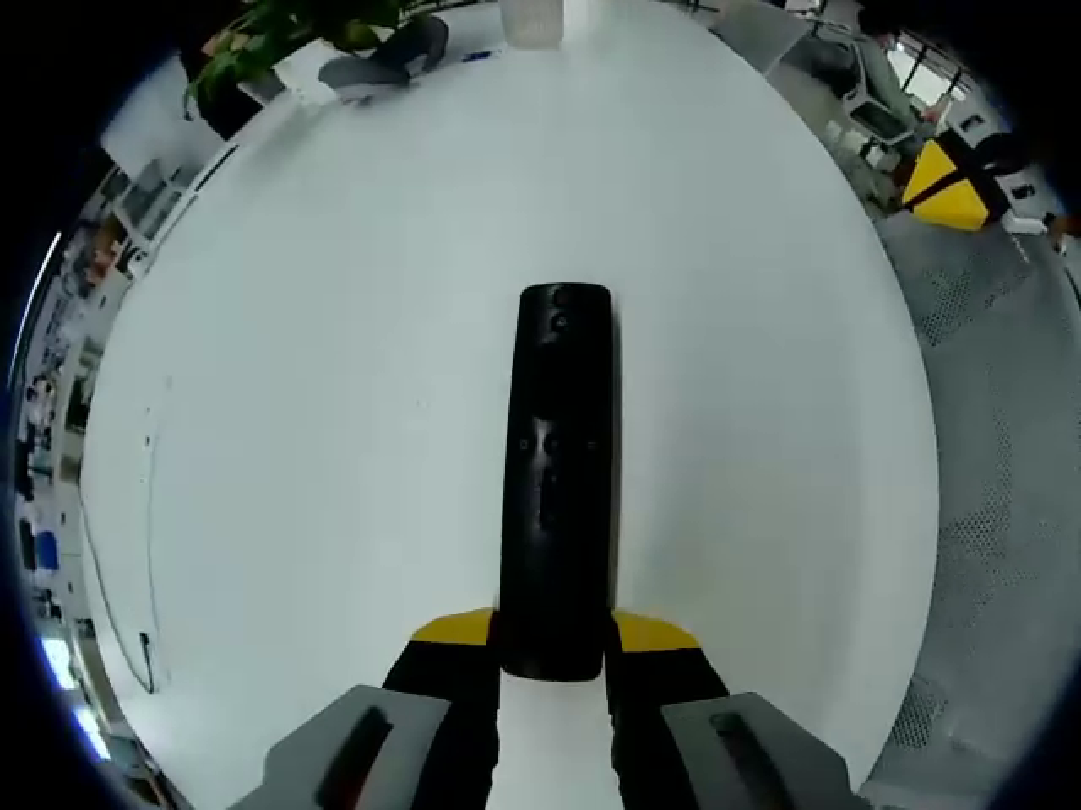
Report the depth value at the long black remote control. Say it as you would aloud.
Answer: four inches
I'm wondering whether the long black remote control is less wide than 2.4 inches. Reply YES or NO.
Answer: YES
